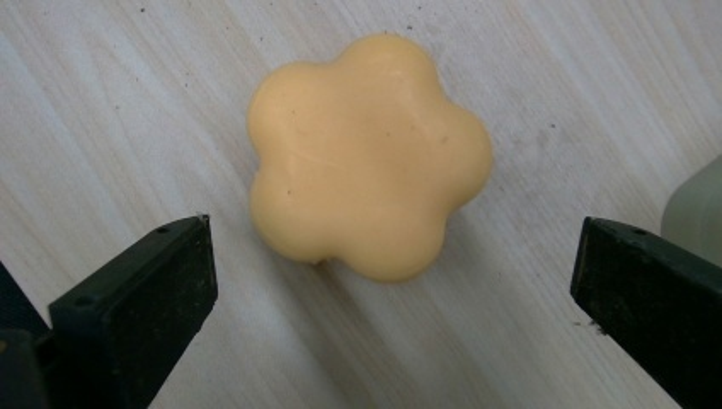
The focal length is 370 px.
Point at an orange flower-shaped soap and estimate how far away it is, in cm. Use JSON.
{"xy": [370, 157], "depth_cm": 8.9}
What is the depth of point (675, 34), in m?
0.125
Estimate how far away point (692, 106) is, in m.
0.126
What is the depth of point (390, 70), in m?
0.089
